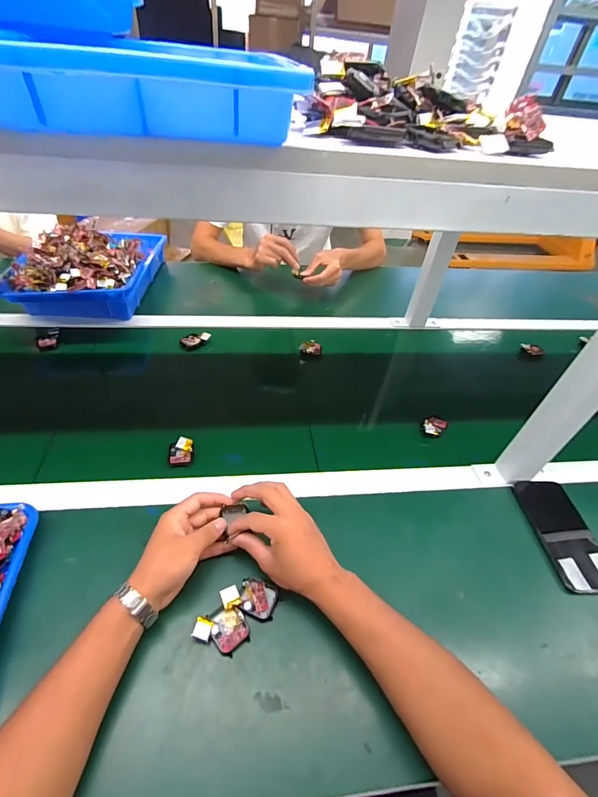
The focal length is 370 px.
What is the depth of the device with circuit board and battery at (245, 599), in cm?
43.8
